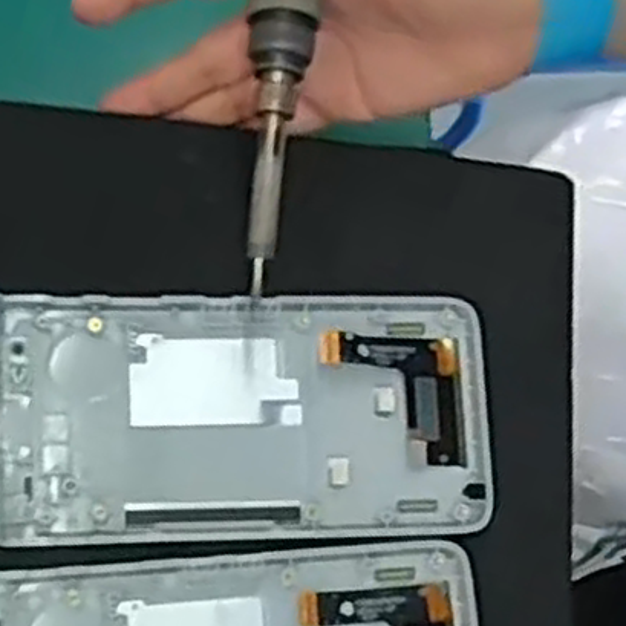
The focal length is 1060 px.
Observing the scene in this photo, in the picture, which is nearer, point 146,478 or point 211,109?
point 146,478

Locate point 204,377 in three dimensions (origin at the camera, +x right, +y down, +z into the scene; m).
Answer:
(-0.036, 0.021, 0.346)

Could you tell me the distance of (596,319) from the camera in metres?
0.721

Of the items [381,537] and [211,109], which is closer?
[381,537]

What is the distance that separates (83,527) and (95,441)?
0.092ft

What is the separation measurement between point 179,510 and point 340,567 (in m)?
0.055

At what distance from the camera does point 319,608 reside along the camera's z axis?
32.8 centimetres

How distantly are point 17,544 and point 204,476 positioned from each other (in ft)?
0.208

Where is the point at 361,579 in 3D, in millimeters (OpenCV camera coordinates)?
(16, 86, 337)

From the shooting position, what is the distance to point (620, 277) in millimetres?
730

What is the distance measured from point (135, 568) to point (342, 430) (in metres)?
0.083

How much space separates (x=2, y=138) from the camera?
35.6 cm

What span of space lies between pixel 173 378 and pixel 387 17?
0.417 ft

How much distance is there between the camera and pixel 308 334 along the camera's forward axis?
1.167 feet

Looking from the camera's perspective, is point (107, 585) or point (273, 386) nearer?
point (107, 585)

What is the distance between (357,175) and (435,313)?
0.059 m

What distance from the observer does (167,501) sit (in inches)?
13.07

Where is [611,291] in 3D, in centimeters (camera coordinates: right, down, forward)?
(19.5, -1.1, 72.7)

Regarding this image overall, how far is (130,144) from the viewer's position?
1.204 feet

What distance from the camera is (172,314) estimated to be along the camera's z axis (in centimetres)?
34.7

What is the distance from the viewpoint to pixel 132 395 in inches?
13.33
